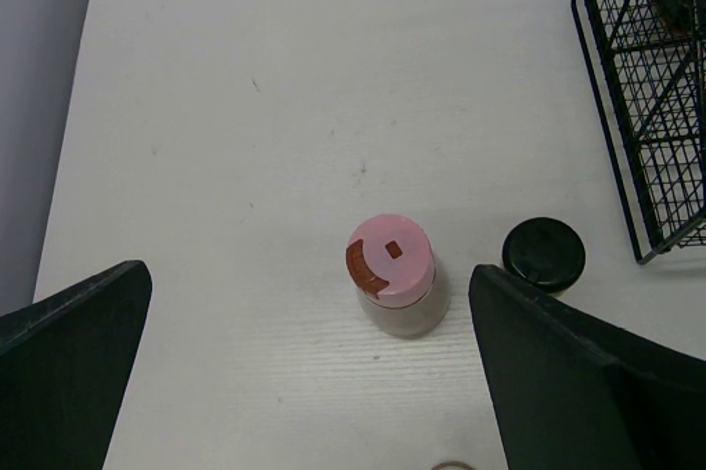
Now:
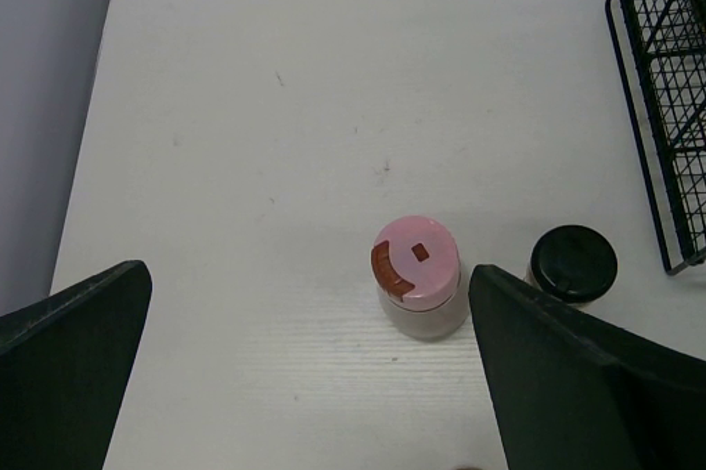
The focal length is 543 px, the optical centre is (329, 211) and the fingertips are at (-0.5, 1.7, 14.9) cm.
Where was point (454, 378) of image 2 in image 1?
[435, 374]
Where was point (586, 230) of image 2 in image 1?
[554, 221]
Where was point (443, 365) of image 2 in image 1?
[424, 362]
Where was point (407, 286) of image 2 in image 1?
[382, 284]
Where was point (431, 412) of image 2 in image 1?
[413, 409]
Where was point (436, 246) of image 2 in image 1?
[409, 243]
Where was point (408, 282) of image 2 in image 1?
[382, 279]
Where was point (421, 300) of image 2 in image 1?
[396, 297]
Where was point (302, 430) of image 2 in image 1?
[287, 432]
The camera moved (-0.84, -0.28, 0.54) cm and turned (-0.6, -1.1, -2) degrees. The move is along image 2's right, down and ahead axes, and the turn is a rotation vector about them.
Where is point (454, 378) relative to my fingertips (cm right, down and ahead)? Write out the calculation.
Match in image 1: (435, 374)
Lens distortion: small
Without the rotation = (435, 374) rotated by (0.6, 1.1, 2) degrees = (440, 372)
Disparity in x = 440 - 454 = -14 px
Pixels from centre = 440 - 329 = 111 px
Depth = (focal length * move right - pixels from centre * move ahead) / disparity = (543 * (-0.84) - 111 * 0.54) / (-14) = (-456.12 - 59.94) / (-14) = -516.06 / (-14) = 36.9 cm
Right of the camera = (x - centre x) * depth / focal length = (454 - 329) * 36.9 / 543 = 8.5 cm
Down from the camera = (y - centre y) * depth / focal length = (378 - 211) * 36.9 / 543 = 11.3 cm
From the fingertips = (right, down, depth) - fingertips = (8.5, 11.3, 36.9) - (-0.5, 1.7, 14.9) = (9.0, 9.6, 22.0) cm
Would closing now pinch that exact spot? no
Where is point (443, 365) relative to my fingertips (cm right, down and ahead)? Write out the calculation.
Match in image 1: (424, 362)
Lens distortion: small
Without the rotation = (424, 362) rotated by (0.6, 1.1, 2) degrees = (429, 360)
Disparity in x = 429 - 443 = -14 px
Pixels from centre = 429 - 329 = 100 px
Depth = (focal length * move right - pixels from centre * move ahead) / disparity = (543 * (-0.84) - 100 * 0.54) / (-14) = (-456.12 - 54) / (-14) = -510.12 / (-14) = 36.4 cm
Right of the camera = (x - centre x) * depth / focal length = (443 - 329) * 36.4 / 543 = 7.6 cm
Down from the camera = (y - centre y) * depth / focal length = (365 - 211) * 36.4 / 543 = 10.3 cm
From the fingertips = (right, down, depth) - fingertips = (7.6, 10.3, 36.4) - (-0.5, 1.7, 14.9) = (8.1, 8.6, 21.5) cm
Would closing now pinch that exact spot? no
